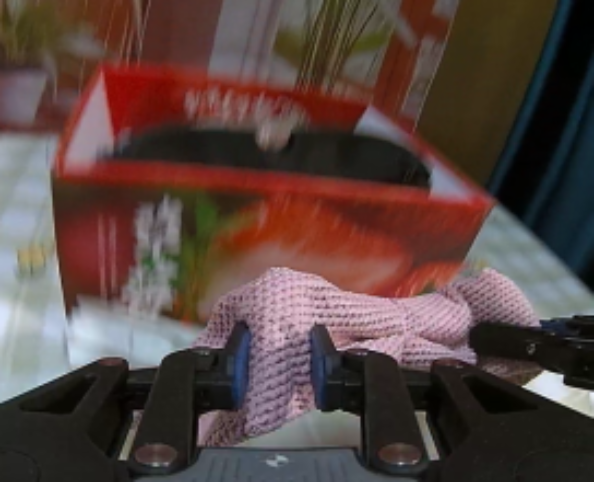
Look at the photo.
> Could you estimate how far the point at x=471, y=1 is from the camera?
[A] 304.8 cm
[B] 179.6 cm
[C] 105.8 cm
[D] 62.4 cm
[D]
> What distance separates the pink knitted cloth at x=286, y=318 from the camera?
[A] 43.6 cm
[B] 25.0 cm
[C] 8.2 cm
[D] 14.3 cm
[D]
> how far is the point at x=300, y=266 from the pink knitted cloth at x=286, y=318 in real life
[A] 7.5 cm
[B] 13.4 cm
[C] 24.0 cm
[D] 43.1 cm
[B]
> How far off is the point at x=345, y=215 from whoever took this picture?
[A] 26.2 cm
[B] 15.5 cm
[A]
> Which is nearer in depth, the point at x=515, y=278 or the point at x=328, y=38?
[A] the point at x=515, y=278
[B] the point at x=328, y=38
[A]
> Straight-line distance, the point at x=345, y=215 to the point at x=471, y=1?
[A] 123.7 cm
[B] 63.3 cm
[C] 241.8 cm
[B]
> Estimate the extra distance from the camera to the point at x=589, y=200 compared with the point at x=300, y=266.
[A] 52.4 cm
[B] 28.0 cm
[B]
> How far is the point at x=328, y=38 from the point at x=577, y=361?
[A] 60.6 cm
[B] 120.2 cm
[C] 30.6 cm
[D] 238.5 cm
[A]
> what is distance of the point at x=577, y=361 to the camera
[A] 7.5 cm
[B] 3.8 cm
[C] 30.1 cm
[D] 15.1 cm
[D]
